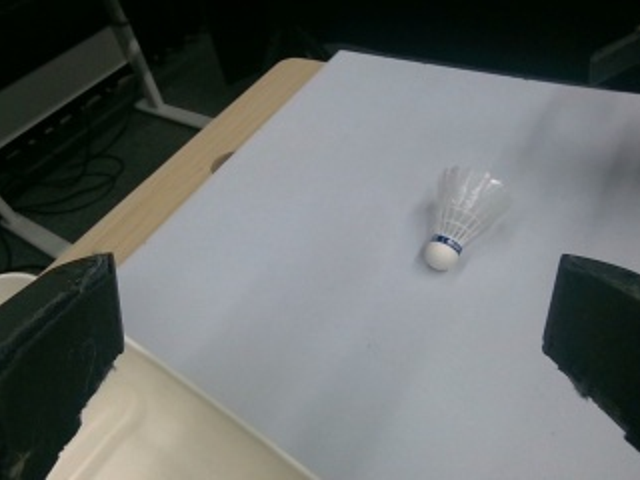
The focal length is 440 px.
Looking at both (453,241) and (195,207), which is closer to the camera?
(453,241)

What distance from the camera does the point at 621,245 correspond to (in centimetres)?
36.8

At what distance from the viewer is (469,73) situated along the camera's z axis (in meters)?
0.562

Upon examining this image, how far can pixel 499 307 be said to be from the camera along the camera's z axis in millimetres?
344

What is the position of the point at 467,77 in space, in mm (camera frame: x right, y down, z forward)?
(184, -205, 556)

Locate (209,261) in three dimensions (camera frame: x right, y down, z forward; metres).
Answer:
(-0.107, 0.020, 0.411)

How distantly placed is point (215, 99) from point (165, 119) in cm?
23.7

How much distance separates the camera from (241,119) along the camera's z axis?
58.7 cm

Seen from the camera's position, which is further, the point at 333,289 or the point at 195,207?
the point at 195,207

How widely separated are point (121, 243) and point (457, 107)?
1.352 feet

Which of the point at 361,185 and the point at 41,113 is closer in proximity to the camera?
the point at 361,185

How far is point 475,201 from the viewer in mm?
355

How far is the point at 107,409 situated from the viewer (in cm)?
30.1

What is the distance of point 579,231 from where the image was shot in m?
0.384

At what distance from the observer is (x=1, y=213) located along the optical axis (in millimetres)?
1408

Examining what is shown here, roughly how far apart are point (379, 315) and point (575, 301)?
274mm

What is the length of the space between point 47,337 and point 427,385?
288 millimetres

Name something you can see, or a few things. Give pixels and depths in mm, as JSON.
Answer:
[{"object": "shuttlecock", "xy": [459, 219], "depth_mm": 358}]
